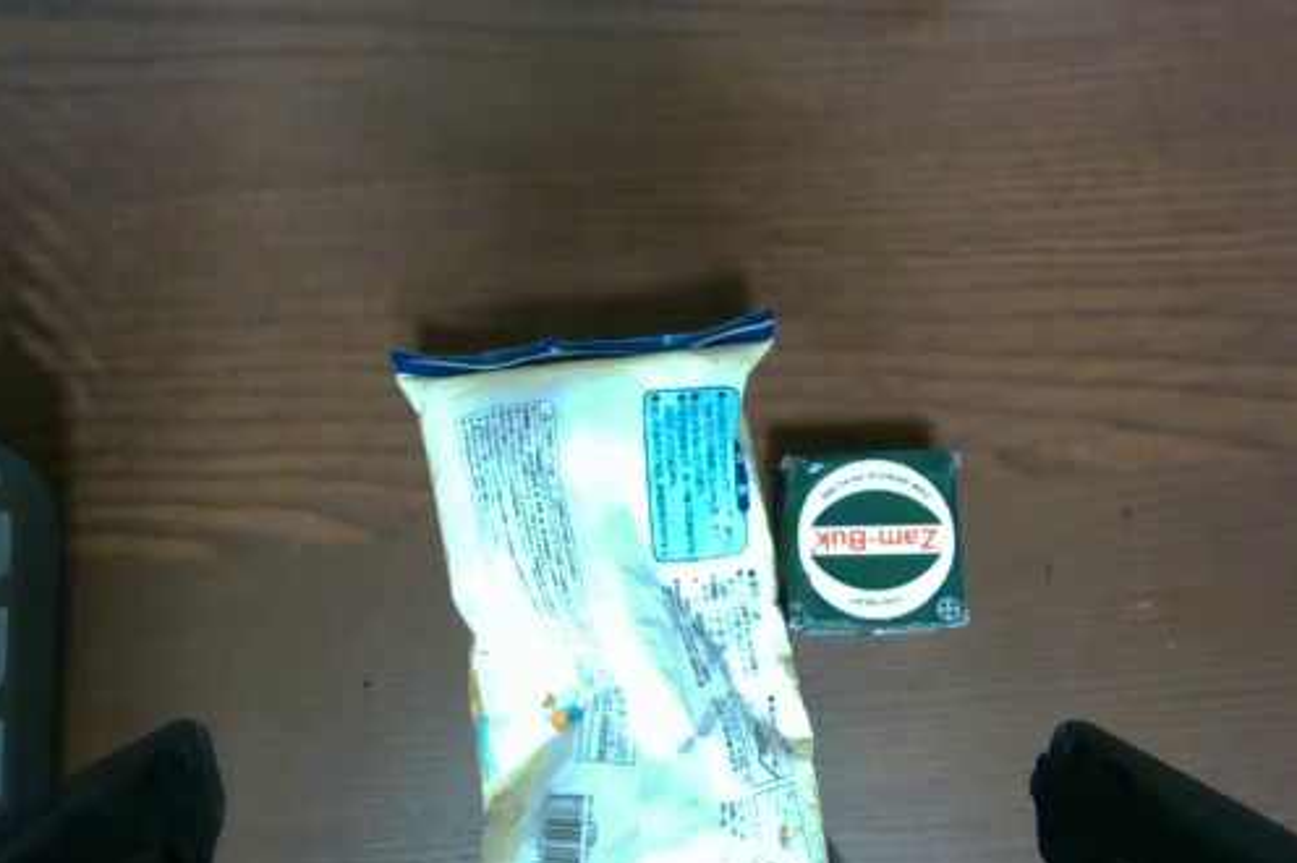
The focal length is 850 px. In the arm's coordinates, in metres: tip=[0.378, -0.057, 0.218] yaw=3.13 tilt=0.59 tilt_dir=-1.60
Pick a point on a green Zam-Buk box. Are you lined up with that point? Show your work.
Green Zam-Buk box: at (872, 532)
Where the gripper would land: (608, 650)
Error right in the picture ≈ 0.092 m
Error up in the picture ≈ 0.041 m
Picture right, in the arm's axes = (cos(yaw), sin(yaw)) = (cos(3.13), sin(3.13)) = (-1.000, 0.012)
Picture up, in the arm's axes = (-sin(yaw), cos(yaw)) = (-0.012, -1.000)
Move = error right * picture right + error up * picture up = 0.092 * (-1.000, 0.012) + 0.041 * (-0.012, -1.000) = (-0.092, -0.040) m
Target = tip + move = (0.378, -0.057) + (-0.092, -0.040) = (0.286, -0.097) m
Length of the move = sqrt((-0.092)^2 + (-0.040)^2) = 0.100 m
Lined up (within 0.02 m)? 0.100 >= 0.02, so no
